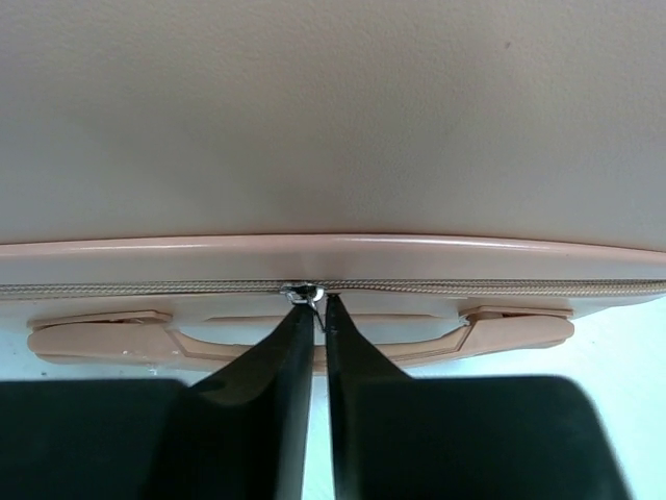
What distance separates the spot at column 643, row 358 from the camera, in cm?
about 26.0 centimeters
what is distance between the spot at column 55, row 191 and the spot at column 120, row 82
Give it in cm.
about 3.5 centimeters
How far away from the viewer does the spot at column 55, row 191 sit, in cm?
about 8.8 centimeters
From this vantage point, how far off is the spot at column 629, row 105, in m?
about 0.076 meters
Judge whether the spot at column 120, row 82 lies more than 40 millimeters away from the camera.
yes
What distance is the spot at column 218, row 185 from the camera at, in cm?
about 8.9 centimeters
